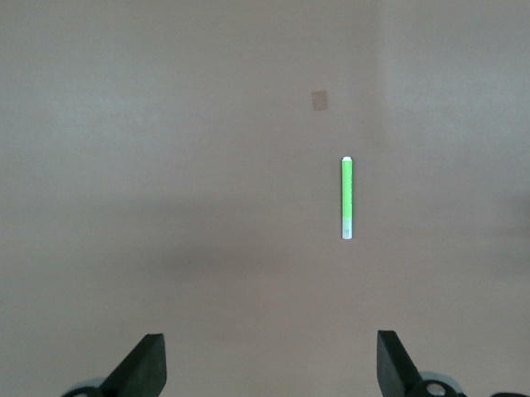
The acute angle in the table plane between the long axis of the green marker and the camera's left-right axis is 88°.
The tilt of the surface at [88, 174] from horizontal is 0°.
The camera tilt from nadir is 12°.
